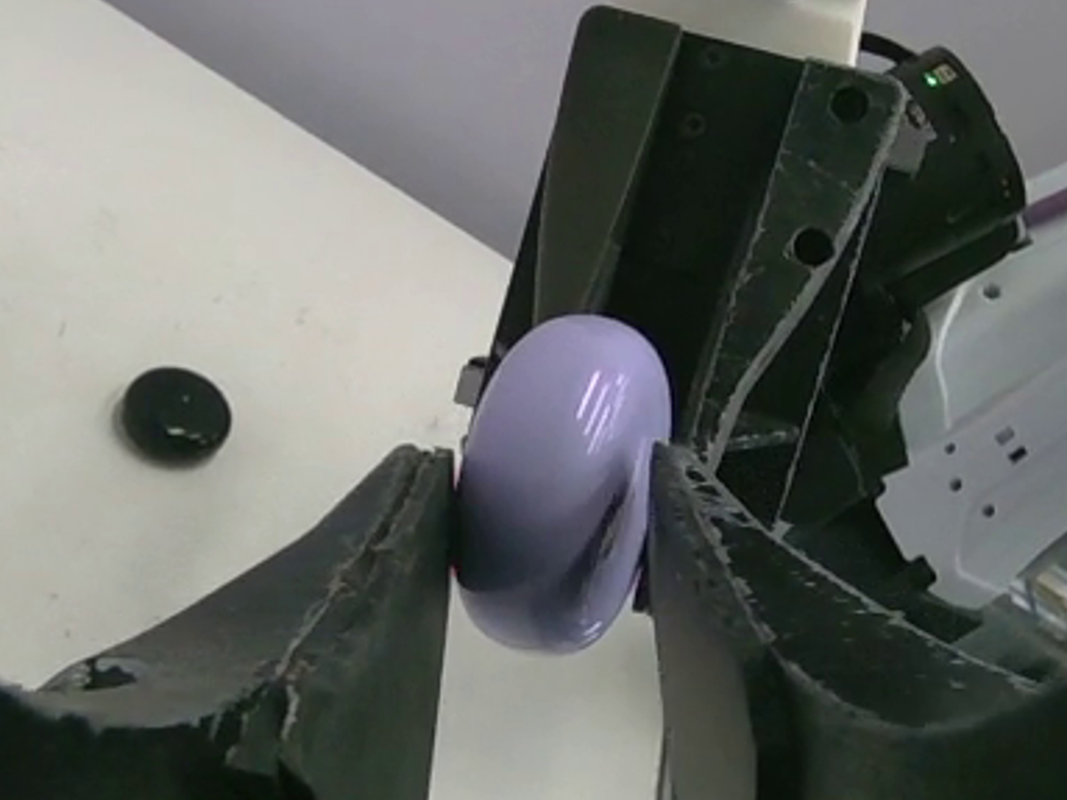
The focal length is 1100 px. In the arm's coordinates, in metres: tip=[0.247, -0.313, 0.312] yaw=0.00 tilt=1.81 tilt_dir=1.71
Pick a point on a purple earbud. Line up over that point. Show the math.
Purple earbud: at (575, 408)
Spot straight below the gripper: (547, 469)
Error right in the picture ≈ -0.002 m
Error up in the picture ≈ 0.001 m
Picture right, in the arm's axes = (cos(yaw), sin(yaw)) = (cos(0.00), sin(0.00)) = (1.000, 0.000)
Picture up, in the arm's axes = (-sin(yaw), cos(yaw)) = (0.000, 1.000)
Move = error right × picture right + error up × picture up = -0.002 × (1.000, 0.000) + 0.001 × (0.000, 1.000) = (-0.002, 0.001) m
Goal = tip + move = (0.247, -0.313) + (-0.002, 0.001) = (0.245, -0.312) m
Distance to move = √((-0.002)² + 0.001²) = 0.002 m
Lined up before moving (within 0.02 m)? 0.002 < 0.02, so yes
